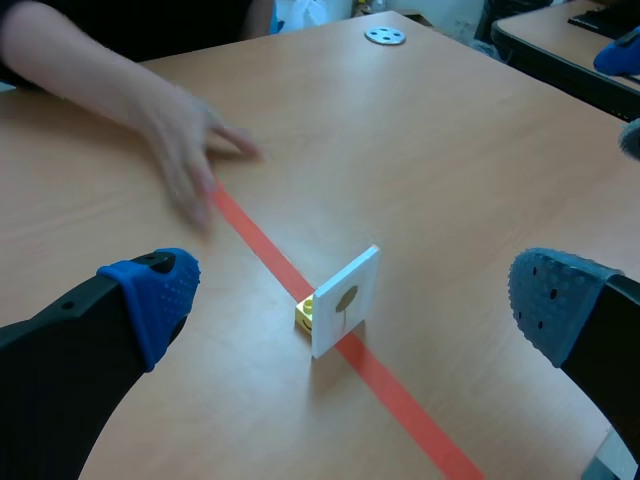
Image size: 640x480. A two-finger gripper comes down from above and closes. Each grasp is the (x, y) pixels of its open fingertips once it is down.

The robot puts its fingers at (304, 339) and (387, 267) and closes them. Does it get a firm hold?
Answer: Yes

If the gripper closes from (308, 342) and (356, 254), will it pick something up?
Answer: Yes

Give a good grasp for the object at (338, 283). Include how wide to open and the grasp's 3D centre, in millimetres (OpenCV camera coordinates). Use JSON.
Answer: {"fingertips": [[299, 333], [379, 261]], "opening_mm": 83, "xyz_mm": [13, 33, 271]}

